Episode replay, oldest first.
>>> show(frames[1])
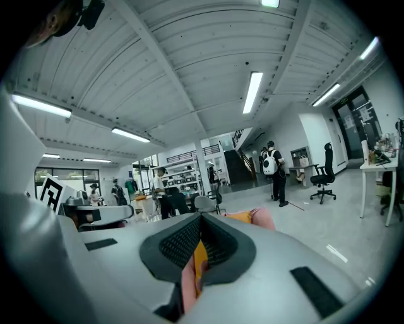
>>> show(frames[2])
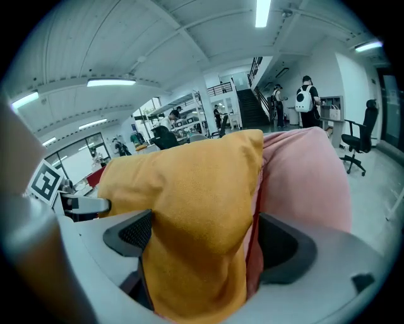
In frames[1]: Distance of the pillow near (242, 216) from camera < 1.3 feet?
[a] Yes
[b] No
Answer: b
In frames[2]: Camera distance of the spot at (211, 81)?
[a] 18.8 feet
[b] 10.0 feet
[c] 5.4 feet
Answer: a
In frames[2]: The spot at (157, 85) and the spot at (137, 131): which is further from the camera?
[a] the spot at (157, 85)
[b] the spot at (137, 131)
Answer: b
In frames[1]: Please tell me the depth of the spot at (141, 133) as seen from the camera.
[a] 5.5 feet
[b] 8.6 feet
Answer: b
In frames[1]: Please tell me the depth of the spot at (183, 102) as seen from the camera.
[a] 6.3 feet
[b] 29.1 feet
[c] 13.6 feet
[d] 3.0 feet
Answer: a
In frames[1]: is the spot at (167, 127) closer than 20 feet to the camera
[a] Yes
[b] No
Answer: a
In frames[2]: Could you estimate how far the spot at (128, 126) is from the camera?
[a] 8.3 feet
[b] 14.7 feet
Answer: b
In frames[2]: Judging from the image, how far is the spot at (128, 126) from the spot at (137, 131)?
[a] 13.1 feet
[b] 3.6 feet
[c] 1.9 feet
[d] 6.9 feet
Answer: c
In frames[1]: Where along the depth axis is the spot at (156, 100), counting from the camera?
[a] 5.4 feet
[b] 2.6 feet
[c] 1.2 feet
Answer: a
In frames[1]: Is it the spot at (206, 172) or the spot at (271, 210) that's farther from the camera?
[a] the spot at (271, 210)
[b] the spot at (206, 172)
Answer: b
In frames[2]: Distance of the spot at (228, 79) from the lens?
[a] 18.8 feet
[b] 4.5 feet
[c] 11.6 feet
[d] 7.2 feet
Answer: a
